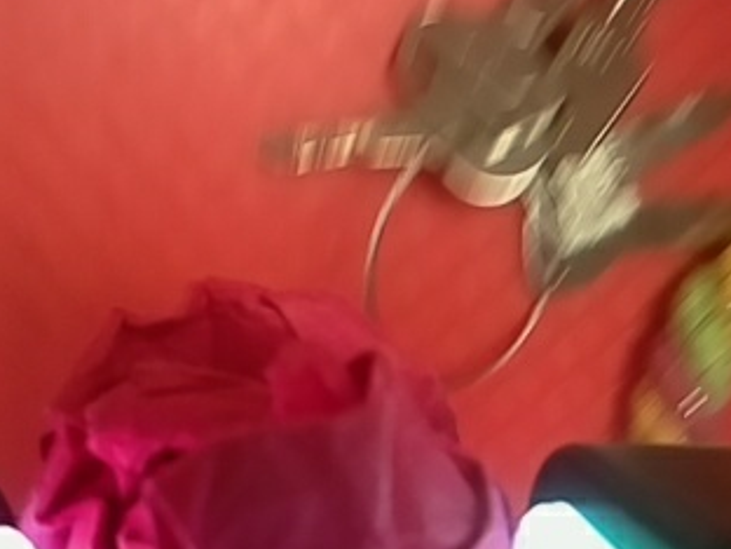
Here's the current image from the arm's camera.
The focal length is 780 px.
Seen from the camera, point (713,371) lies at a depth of 0.157 m.
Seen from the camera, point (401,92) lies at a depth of 0.145 m.
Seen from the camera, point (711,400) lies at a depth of 0.159 m.
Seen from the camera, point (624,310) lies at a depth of 0.167 m.
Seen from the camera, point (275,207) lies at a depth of 0.146 m.
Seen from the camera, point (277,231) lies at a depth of 0.147 m.
